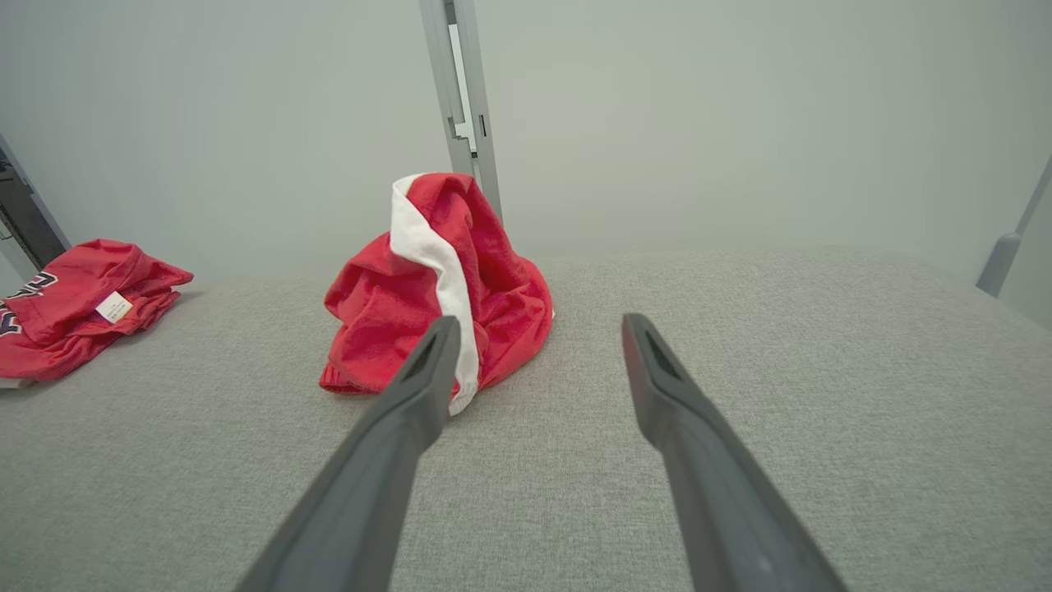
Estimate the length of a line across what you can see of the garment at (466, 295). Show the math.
True size ≈ 15.6 cm
Endpoints: (341, 272), (551, 312)
Size in pixels = √((551 - 341)² + (312 - 272)²) = 214 px
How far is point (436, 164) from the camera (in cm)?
73.4
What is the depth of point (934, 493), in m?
0.197
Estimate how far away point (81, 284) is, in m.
0.430
